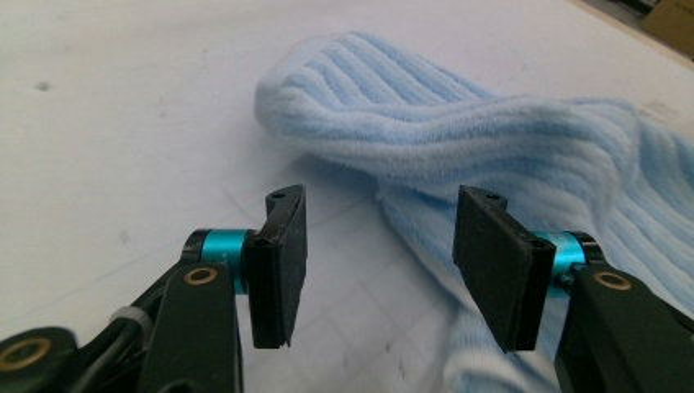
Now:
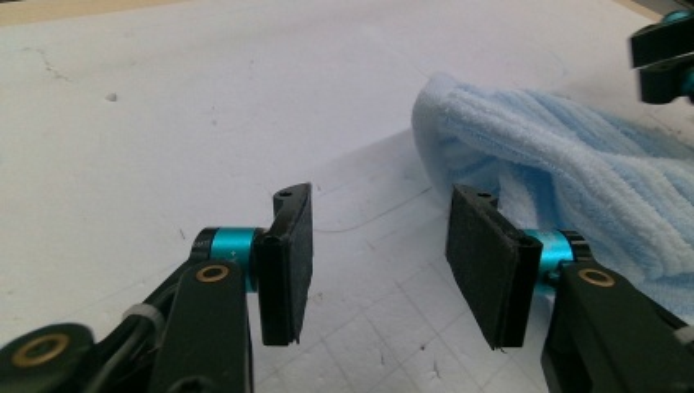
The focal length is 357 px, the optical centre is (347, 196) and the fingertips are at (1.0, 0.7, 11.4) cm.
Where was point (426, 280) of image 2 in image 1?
[390, 278]
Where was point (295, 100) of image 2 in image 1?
[253, 91]
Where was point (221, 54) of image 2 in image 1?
[172, 41]
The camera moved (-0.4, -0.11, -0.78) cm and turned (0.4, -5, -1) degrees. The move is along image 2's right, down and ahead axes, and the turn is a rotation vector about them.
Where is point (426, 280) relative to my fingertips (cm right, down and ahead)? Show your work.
In image 1: (390, 278)
Lens distortion: small
With the camera's turn undone = (390, 278) rotated by (-0.4, 5, 1) degrees = (421, 283)
Shift in x = 421 - 426 = -5 px, too small to triangulate
Depth: about 15.6 cm
Right of the camera = (x - centre x) * depth / focal length = (426 - 347) * 15.6 / 357 = 3.5 cm
Down from the camera = (y - centre y) * depth / focal length = (280 - 196) * 15.6 / 357 = 3.7 cm
From the fingertips = (right, down, depth) - fingertips = (3.5, 3.7, 15.6) - (1.0, 0.7, 11.4) = (2.5, 3.0, 4.2) cm
Between the fingers? no
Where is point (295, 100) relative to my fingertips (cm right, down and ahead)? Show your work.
In image 1: (253, 91)
Lens distortion: small
With the camera's turn undone = (253, 91) rotated by (-0.4, 5, 1) degrees = (288, 94)
Shift in x = 288 - 295 = -7 px, too small to triangulate
Depth: about 21.8 cm
Right of the camera = (x - centre x) * depth / focal length = (295 - 347) * 21.8 / 357 = -3.2 cm
Down from the camera = (y - centre y) * depth / focal length = (100 - 196) * 21.8 / 357 = -5.9 cm
From the fingertips = (right, down, depth) - fingertips = (-3.2, -5.9, 21.8) - (1.0, 0.7, 11.4) = (-4.2, -6.6, 10.4) cm
Between the fingers? no
